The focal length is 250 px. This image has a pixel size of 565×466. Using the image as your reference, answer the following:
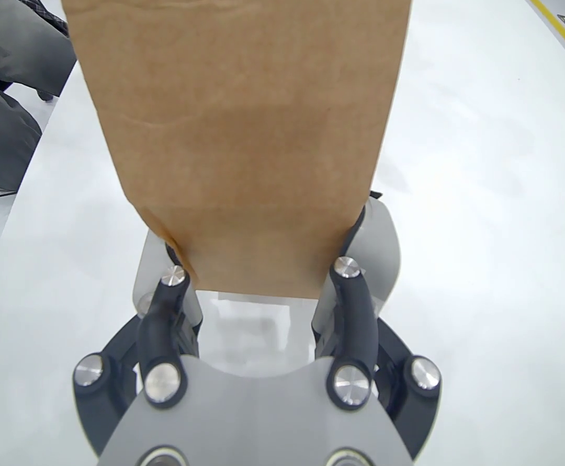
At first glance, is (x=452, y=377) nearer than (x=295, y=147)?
No

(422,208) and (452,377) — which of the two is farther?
(422,208)

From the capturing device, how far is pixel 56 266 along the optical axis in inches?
7.22

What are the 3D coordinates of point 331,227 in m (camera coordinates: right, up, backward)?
(0.016, 0.002, -0.088)

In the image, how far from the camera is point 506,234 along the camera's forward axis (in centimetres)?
19.5

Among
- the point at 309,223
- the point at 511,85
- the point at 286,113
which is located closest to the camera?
the point at 286,113

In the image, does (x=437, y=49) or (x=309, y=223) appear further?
(x=437, y=49)

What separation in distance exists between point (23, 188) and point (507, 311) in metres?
0.409

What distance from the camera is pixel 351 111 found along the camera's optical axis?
6.2 cm

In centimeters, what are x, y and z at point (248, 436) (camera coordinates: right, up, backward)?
(-0.8, -4.4, -5.5)

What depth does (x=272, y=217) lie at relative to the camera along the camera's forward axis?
0.086m

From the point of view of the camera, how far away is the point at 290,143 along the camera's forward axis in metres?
0.067

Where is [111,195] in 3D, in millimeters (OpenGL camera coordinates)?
(-150, 32, -203)

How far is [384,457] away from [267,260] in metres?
0.068

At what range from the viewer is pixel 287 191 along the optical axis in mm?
78

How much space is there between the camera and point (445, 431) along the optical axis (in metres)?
0.157

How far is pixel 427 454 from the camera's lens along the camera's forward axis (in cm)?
15.3

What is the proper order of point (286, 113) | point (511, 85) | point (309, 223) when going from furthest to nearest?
point (511, 85)
point (309, 223)
point (286, 113)

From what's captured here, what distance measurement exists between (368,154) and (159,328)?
7.6 cm

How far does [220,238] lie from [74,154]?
0.749ft

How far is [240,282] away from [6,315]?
0.201 metres

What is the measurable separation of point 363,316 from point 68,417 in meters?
0.208

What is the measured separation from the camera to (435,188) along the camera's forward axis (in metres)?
0.207
